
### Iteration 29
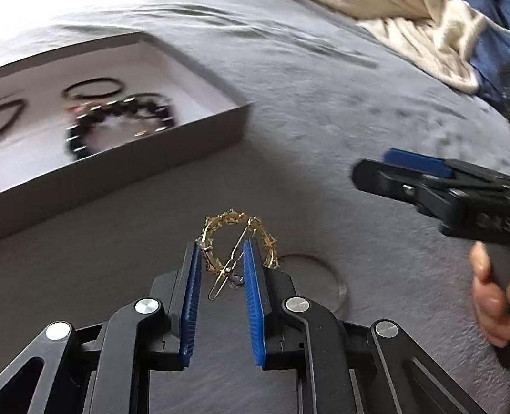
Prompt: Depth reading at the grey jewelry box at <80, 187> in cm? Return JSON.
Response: {"result_cm": 14.8}

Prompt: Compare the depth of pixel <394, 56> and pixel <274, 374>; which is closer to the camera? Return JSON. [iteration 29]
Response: {"result": "pixel <274, 374>"}

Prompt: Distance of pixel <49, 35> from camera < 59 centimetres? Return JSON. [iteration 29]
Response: {"result": true}


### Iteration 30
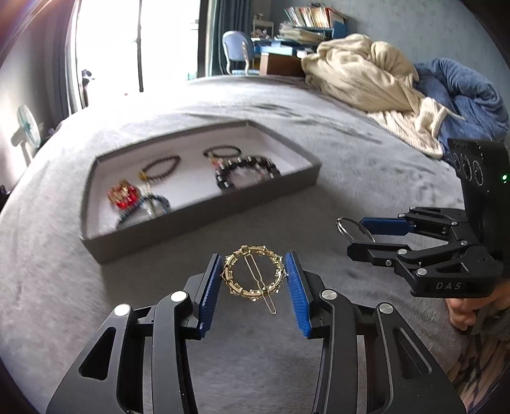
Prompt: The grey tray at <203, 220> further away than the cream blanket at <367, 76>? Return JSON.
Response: {"result": false}

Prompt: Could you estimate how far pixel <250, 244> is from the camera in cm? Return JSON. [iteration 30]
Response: {"result_cm": 18.5}

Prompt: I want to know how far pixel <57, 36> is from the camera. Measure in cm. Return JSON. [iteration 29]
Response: {"result_cm": 31.9}

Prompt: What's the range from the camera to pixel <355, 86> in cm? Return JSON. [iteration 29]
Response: {"result_cm": 38.2}

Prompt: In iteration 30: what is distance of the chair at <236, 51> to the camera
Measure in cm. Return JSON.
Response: {"result_cm": 112.7}

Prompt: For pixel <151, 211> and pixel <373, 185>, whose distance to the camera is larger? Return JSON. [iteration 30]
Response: {"result": "pixel <373, 185>"}

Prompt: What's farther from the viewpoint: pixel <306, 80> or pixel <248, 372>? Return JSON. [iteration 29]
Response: {"result": "pixel <306, 80>"}

